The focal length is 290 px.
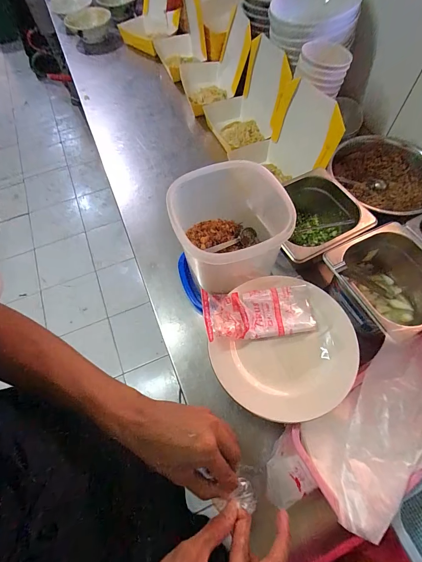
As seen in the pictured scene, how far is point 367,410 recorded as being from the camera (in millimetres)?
369

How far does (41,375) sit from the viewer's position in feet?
1.018

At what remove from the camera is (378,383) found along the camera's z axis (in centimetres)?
38.2

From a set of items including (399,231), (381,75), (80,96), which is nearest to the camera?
(399,231)

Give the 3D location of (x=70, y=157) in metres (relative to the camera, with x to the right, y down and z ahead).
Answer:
(-0.988, -0.866, 2.038)

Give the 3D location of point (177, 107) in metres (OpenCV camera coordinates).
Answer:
(-0.096, -0.493, 0.820)

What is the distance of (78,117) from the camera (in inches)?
86.44

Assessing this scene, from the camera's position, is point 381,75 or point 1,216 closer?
point 381,75

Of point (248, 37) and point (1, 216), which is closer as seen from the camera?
point (248, 37)

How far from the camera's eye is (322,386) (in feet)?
1.201

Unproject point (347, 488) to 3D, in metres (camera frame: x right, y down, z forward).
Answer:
(0.157, 0.239, 0.325)

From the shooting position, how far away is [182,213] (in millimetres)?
464

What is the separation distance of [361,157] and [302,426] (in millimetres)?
553

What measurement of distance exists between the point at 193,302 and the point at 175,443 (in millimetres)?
277

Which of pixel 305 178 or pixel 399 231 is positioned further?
pixel 305 178

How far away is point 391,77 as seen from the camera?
0.592 m

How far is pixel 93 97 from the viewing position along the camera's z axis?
0.877 metres

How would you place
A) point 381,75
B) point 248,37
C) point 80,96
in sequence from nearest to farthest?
1. point 381,75
2. point 248,37
3. point 80,96

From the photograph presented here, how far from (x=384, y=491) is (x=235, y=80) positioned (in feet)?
2.900

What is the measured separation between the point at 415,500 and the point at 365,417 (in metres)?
0.138

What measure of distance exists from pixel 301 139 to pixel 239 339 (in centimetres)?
50.3

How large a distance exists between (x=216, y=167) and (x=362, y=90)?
0.449 metres

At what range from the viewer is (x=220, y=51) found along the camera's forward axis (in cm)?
88.9
